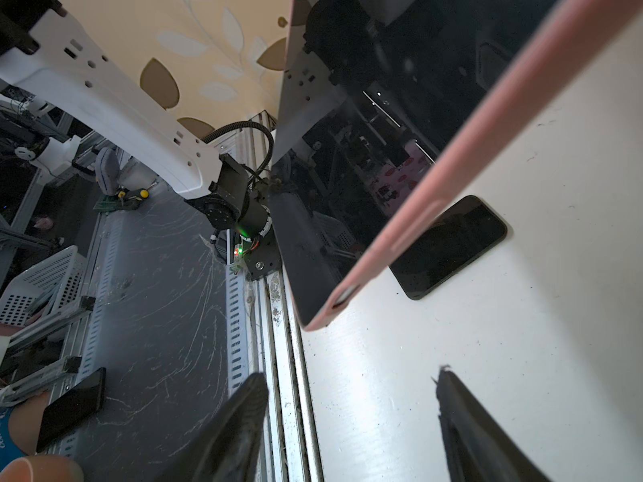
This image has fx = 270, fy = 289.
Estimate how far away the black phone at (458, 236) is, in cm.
34.7
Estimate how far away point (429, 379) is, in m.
0.31
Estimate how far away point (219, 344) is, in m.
0.44
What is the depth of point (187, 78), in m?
0.57
